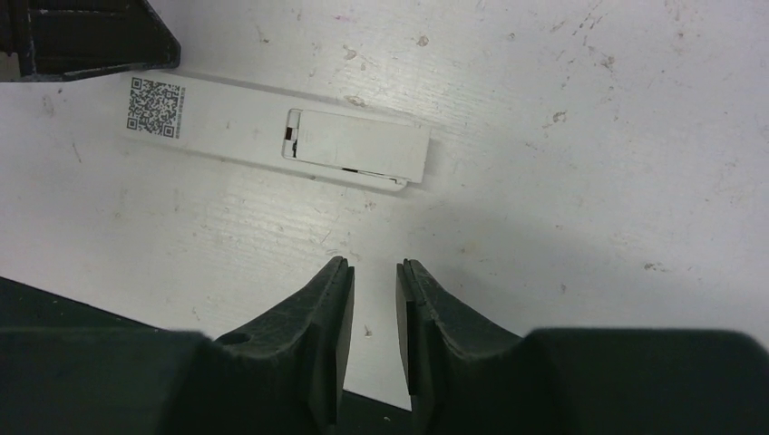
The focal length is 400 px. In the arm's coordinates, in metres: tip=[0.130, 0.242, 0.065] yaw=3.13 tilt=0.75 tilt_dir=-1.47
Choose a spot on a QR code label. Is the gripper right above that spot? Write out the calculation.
QR code label: pixel (156, 103)
Spot straight below the gripper: (387, 235)
Gap right in the image ~ -0.113 m
Gap up in the image ~ 0.067 m
Image right, in the arm's axes = (cos(yaw), sin(yaw)) = (cos(3.13), sin(3.13)) = (-1.000, 0.012)
Image up, in the arm's axes = (-sin(yaw), cos(yaw)) = (-0.012, -1.000)
Move = gap right * image right + gap up * image up = -0.113 * (-1.000, 0.012) + 0.067 * (-0.012, -1.000) = (0.112, -0.068) m
New position = tip + move = (0.130, 0.242) + (0.112, -0.068) = (0.242, 0.174) m
Length of the move = sqrt(0.112**2 + (-0.068)**2) = 0.131 m
Lined up (within 0.02 m)? 0.131 >= 0.02, so no
